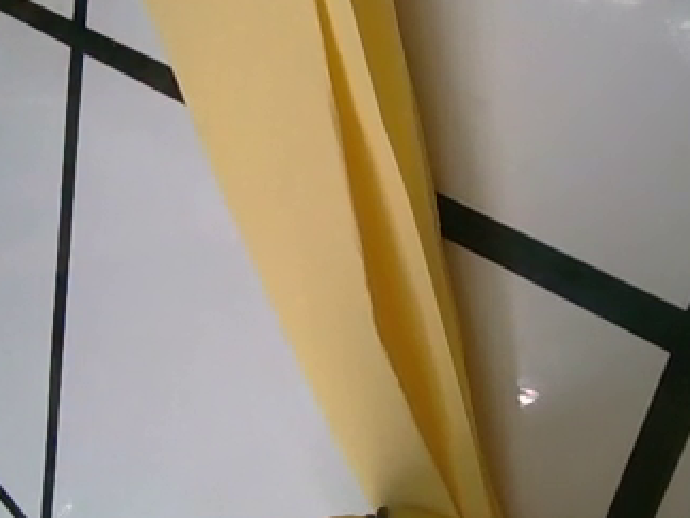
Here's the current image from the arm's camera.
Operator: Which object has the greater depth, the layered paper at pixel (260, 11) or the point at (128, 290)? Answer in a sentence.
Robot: In this photo, of the layered paper at pixel (260, 11) and the point at (128, 290), the more distant one is the point at (128, 290).
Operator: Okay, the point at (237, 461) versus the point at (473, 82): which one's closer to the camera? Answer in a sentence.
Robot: In the depth comparison of the point at (237, 461) and the point at (473, 82), the closer one is the point at (473, 82).
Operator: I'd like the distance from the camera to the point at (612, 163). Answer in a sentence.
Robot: The depth at the point at (612, 163) is 0.071 metres.
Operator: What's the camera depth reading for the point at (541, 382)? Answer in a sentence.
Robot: The camera sees the point at (541, 382) at a depth of 0.080 metres.
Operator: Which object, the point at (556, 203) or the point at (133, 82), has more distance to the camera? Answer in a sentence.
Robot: From the camera's viewpoint, the farther of the point at (556, 203) and the point at (133, 82) is the point at (133, 82).
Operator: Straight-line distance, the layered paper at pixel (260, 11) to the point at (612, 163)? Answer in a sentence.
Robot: The real-world distance between the layered paper at pixel (260, 11) and the point at (612, 163) is approximately 0.043 metres.
